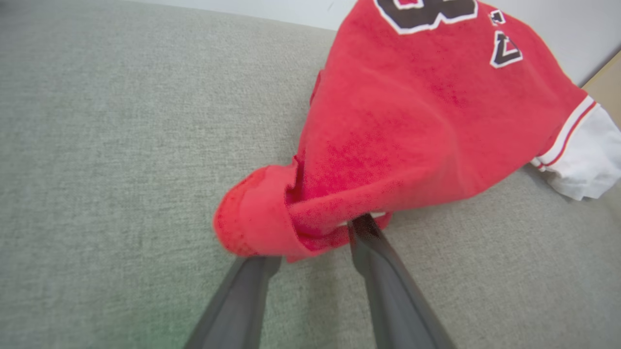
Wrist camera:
Operator: What is the direct line distance between the surface at (62, 287) and the surface at (432, 70) in metres? Return JSON.
Robot: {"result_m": 0.199}
Operator: For this image, determine the depth of the surface at (164, 19). (Unit: metres) Return JSON.
Robot: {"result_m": 0.226}
Operator: What's the range from the camera to the surface at (571, 117) in metres? Return JSON.
Robot: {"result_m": 0.192}
Operator: Give me the direct distance from the surface at (571, 117) to the surface at (164, 19). (Unit: metres) Return JSON.
Robot: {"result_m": 0.384}
